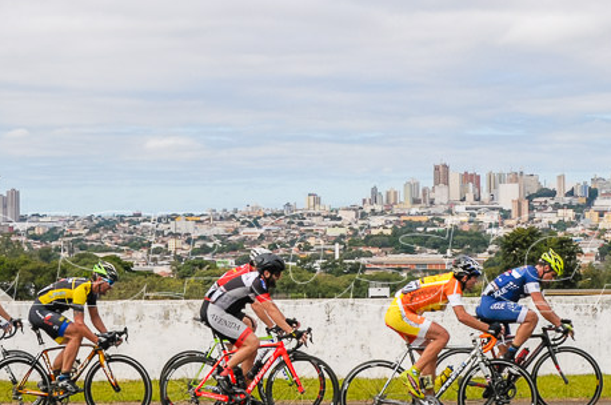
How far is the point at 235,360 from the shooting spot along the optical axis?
10.8 meters

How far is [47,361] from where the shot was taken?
11.5 m

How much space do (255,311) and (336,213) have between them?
10.9 meters

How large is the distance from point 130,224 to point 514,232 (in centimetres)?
759

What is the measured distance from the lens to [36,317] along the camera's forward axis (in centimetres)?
1142

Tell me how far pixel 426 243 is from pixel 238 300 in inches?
245

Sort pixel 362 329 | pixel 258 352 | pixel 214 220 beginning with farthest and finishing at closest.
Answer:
pixel 214 220 > pixel 362 329 > pixel 258 352

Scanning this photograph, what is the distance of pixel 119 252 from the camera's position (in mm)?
17415

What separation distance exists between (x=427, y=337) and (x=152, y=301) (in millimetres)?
5853

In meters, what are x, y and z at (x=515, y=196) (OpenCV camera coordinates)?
(4.10, -0.12, 22.20)

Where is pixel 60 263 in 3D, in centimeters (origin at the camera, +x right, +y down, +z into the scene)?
(-365, 91, 1658)

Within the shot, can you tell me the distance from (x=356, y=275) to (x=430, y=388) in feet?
18.8

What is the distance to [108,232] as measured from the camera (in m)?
19.7

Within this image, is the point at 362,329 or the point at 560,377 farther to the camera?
the point at 362,329

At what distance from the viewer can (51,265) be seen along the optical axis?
55.2 feet

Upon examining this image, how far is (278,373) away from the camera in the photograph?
10.9 metres

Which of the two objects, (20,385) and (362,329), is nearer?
(20,385)

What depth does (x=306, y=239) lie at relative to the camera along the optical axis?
19.0 metres

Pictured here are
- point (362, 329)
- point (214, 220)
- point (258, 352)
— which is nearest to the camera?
point (258, 352)

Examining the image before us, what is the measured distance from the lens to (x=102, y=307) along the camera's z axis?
15.5 meters

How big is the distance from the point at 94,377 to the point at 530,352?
14.7 feet

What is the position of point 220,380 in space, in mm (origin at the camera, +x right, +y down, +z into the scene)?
(-826, 1732, 10887)
